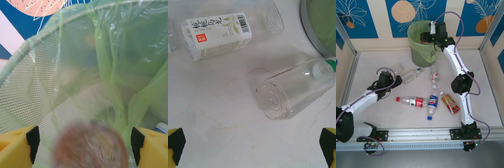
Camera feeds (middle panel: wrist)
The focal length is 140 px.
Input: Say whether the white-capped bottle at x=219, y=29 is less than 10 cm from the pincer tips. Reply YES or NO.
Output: NO
